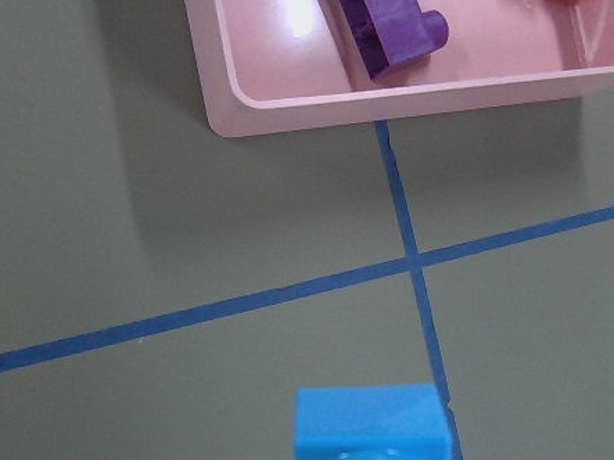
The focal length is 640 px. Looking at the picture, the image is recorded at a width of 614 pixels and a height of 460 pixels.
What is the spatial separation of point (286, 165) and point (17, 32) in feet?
0.572

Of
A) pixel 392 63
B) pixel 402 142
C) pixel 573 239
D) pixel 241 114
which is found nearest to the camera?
pixel 241 114

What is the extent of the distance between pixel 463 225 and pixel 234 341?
0.607 ft

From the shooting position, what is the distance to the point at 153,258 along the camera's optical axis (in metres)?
0.391

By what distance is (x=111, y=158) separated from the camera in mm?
389

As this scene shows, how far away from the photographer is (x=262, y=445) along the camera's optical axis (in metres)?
0.400

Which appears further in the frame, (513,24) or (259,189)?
(513,24)

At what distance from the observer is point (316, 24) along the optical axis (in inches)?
17.34

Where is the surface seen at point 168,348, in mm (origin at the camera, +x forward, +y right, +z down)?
(388, -83, 71)

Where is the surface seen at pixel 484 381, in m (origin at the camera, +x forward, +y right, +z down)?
(0.456, 0.128, 0.109)

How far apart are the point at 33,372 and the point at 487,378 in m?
0.299

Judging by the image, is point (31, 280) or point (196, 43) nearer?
point (31, 280)

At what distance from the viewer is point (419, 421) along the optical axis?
140 mm

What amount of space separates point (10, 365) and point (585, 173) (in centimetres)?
42.7

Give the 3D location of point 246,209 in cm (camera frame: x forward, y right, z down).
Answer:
(41.2, -3.9, -1.3)

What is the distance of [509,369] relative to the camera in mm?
464

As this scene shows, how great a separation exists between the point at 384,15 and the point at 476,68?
96 millimetres

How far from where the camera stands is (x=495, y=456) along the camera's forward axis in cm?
45.3

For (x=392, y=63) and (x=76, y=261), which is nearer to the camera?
(x=76, y=261)

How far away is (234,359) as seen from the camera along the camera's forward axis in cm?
40.0

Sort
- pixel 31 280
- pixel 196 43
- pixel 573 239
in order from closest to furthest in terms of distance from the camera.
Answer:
pixel 31 280 → pixel 196 43 → pixel 573 239

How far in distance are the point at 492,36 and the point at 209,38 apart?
0.240 m

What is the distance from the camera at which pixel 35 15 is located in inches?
15.11
